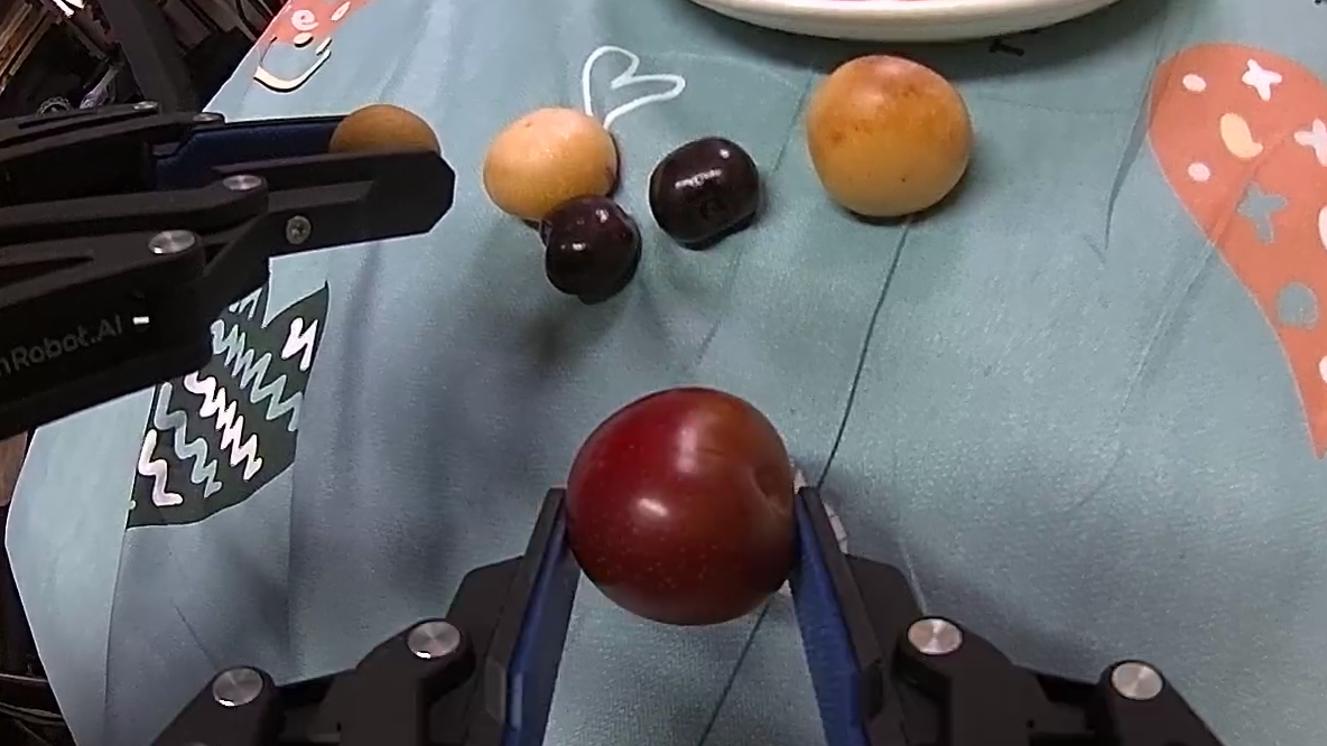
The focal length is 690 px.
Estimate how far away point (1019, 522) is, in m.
0.14
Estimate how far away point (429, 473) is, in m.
0.20
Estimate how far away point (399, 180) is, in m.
0.13
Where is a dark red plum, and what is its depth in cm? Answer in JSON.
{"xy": [683, 503], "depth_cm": 9.7}
